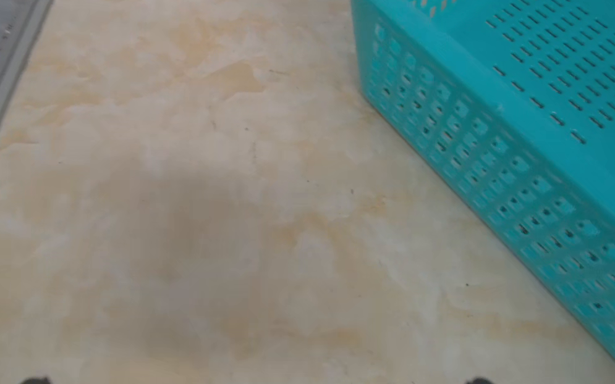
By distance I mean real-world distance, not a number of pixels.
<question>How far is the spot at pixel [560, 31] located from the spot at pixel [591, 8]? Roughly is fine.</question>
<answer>around 34 mm</answer>
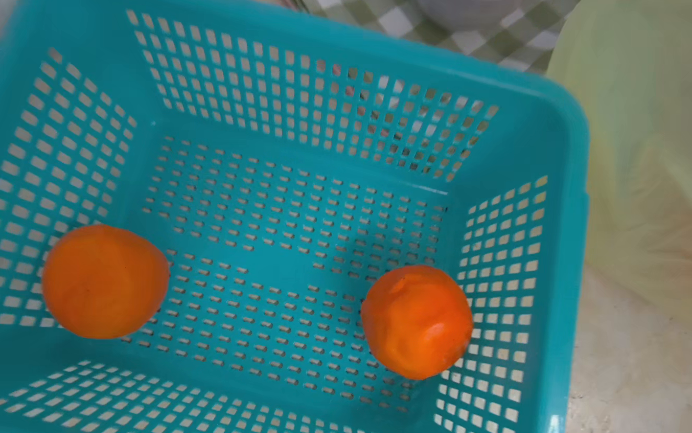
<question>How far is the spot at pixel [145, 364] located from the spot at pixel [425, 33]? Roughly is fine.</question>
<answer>around 353 mm</answer>
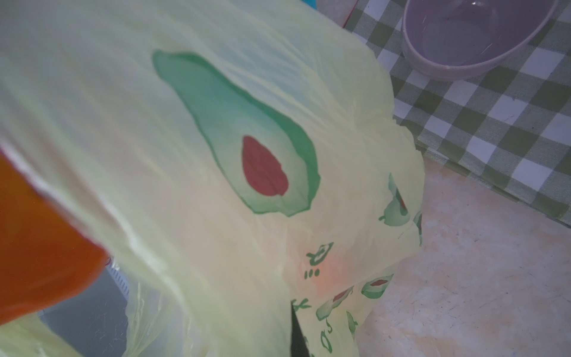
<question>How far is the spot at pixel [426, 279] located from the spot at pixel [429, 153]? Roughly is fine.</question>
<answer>around 148 mm</answer>
